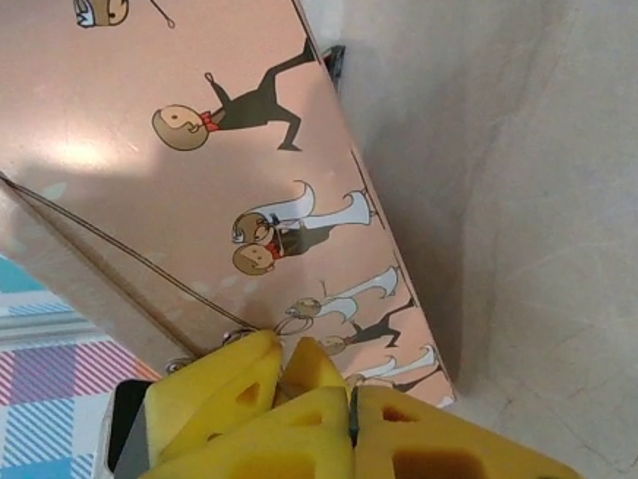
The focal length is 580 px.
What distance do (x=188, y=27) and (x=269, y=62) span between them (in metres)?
0.02

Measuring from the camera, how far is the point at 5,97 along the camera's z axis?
108 millimetres

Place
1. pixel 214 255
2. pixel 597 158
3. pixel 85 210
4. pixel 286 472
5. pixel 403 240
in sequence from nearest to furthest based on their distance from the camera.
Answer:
pixel 286 472
pixel 85 210
pixel 214 255
pixel 597 158
pixel 403 240

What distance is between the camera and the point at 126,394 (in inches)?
8.76

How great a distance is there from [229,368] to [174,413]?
1.6 cm

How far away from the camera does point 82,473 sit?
2.739 feet

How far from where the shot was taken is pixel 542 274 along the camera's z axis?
0.21 metres

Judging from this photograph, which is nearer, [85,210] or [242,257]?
[85,210]

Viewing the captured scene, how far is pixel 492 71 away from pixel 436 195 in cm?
7.2

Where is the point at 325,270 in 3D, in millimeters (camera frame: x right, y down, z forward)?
(2, 9, 167)

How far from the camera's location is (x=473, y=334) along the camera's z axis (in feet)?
0.84

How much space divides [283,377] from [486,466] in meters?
0.08

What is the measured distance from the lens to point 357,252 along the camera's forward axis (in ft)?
0.54

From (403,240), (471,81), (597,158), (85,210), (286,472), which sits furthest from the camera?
(403,240)

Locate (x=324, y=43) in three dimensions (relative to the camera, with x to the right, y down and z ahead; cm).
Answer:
(0.4, -15.1, 43.5)

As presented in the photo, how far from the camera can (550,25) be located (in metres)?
0.19

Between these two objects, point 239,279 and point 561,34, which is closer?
point 239,279

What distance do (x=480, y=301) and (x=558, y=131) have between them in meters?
0.09

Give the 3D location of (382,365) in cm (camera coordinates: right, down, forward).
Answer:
(2.3, 4.6, 21.2)

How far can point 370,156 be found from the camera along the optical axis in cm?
36.2

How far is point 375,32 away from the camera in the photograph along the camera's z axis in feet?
1.12

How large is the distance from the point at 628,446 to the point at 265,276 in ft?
0.40

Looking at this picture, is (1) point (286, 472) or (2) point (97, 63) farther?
(2) point (97, 63)
